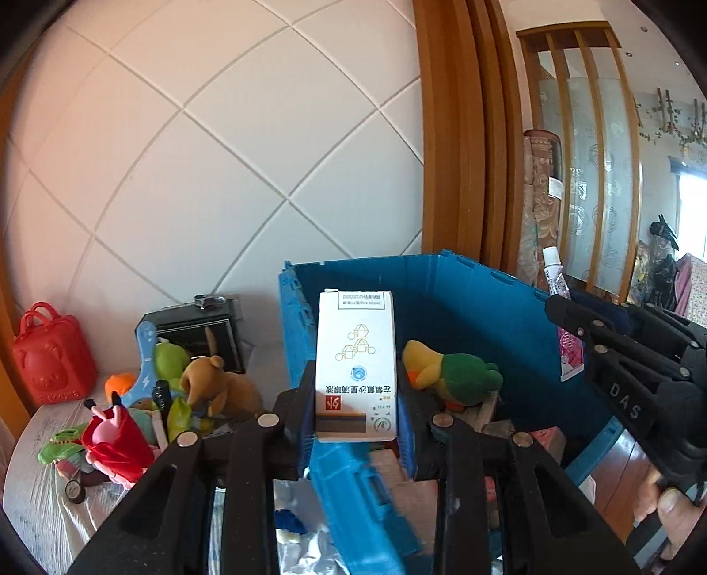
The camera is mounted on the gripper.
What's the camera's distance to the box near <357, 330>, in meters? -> 0.110 m
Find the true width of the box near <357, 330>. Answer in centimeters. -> 3.1 cm
